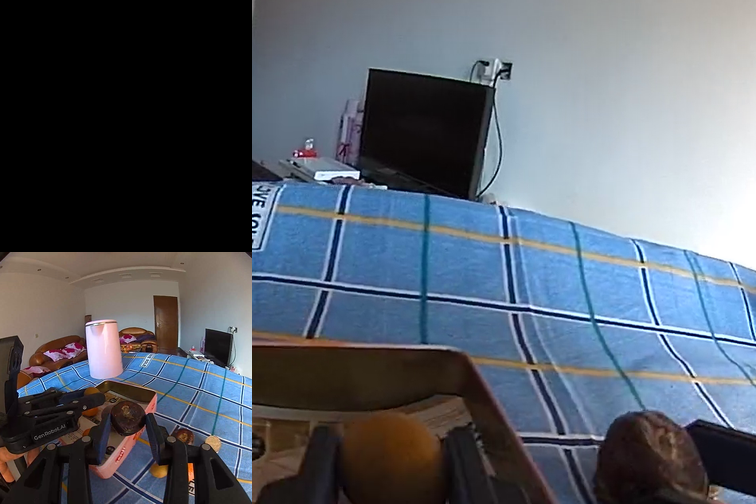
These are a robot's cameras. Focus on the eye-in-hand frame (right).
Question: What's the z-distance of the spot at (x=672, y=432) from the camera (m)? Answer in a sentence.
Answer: The z-distance from the camera to the spot at (x=672, y=432) is 0.119 m.

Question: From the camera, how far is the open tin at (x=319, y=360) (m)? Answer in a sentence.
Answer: The range from the camera to the open tin at (x=319, y=360) is 0.220 m.

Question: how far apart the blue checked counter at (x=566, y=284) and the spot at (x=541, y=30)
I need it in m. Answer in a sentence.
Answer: A straight line from the blue checked counter at (x=566, y=284) to the spot at (x=541, y=30) would be 1.453 m long.

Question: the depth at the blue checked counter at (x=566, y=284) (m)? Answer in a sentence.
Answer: The blue checked counter at (x=566, y=284) has a depth from the camera of 0.452 m.

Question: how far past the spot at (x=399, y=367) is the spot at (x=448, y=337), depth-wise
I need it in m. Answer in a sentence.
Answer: The difference in camera distance, the spot at (x=448, y=337) minus the spot at (x=399, y=367), is 0.110 m.

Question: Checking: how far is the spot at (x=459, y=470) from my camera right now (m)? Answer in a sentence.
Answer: The camera is separated from the spot at (x=459, y=470) by 0.096 m.

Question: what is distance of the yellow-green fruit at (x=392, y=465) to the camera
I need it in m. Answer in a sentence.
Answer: The yellow-green fruit at (x=392, y=465) appears at a camera distance of 0.096 m.

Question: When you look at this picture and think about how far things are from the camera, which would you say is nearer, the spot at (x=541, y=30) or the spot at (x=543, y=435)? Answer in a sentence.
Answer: From the camera's viewpoint, the closer of the spot at (x=541, y=30) and the spot at (x=543, y=435) is the spot at (x=543, y=435).

